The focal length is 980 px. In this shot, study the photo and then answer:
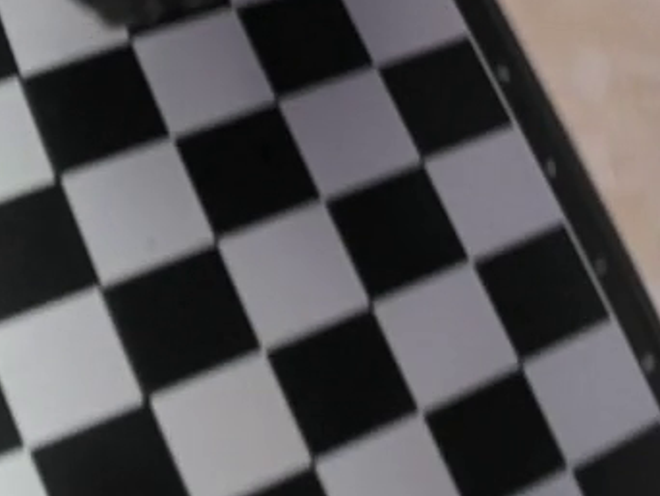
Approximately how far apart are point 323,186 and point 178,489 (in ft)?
0.29

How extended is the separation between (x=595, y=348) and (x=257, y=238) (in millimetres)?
99

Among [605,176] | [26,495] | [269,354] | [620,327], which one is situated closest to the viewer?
[26,495]

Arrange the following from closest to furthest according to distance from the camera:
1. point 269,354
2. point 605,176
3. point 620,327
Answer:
1. point 269,354
2. point 620,327
3. point 605,176

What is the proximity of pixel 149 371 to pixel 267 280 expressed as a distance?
0.127 ft

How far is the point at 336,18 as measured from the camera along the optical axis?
282 mm

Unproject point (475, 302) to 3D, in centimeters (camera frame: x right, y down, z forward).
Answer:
(4.0, 1.5, 26.9)

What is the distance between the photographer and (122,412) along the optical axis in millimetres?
244

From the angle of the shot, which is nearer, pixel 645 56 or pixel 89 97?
pixel 89 97

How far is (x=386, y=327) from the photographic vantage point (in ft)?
0.86

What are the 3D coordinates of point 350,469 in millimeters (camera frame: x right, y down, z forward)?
(5, 57, 251)

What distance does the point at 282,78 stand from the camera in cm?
27.4

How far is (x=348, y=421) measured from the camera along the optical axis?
0.25 meters

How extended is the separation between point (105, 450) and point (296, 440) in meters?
0.05

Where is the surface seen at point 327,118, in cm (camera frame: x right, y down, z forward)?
(-0.1, -3.6, 27.3)

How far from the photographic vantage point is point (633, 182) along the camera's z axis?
30.6 centimetres

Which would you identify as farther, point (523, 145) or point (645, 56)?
point (645, 56)

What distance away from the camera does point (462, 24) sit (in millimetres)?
289

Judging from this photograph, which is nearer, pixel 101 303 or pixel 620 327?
pixel 101 303

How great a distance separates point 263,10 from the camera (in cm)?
27.8

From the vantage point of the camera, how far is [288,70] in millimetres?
275

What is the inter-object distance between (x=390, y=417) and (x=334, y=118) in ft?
0.27
